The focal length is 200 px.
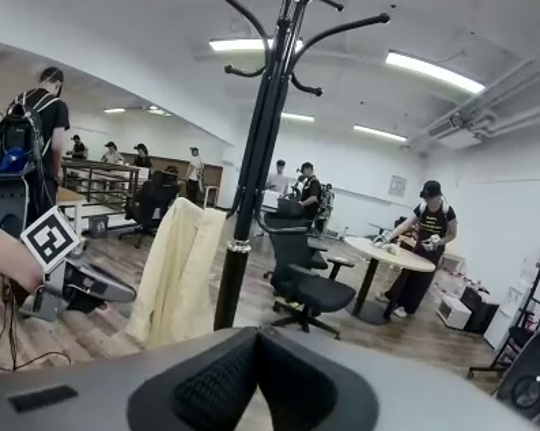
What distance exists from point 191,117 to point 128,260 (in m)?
3.30

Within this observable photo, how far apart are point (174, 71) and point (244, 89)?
187.0 cm

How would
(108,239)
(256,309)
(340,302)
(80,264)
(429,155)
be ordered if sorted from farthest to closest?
(429,155), (108,239), (256,309), (340,302), (80,264)

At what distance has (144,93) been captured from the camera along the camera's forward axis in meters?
2.76

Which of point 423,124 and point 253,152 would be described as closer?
point 253,152

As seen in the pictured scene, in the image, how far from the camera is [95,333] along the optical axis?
96.2 centimetres

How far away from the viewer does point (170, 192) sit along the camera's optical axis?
2427mm

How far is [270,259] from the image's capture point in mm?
3208

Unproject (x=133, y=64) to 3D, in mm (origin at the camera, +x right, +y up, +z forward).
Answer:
(-2002, 2320, 2386)

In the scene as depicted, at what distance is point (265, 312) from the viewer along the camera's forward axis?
1768mm

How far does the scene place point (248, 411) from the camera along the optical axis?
31.74 inches

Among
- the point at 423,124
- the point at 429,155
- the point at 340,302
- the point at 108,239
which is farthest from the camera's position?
the point at 429,155

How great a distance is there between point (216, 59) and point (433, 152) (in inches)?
229.41

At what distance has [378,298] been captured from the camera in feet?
8.09

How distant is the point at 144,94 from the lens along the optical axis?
9.059 ft

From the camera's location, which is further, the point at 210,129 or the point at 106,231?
the point at 210,129

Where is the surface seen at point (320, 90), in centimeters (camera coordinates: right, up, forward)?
(12.2, 30.0, 45.3)

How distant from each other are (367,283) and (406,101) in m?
3.74

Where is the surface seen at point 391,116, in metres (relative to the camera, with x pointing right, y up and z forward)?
(2.841, 2.355, 4.283)

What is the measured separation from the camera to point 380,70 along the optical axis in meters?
2.90

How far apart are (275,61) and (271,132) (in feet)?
0.49

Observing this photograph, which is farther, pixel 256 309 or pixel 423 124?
pixel 423 124

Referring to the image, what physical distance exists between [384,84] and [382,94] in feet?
1.11
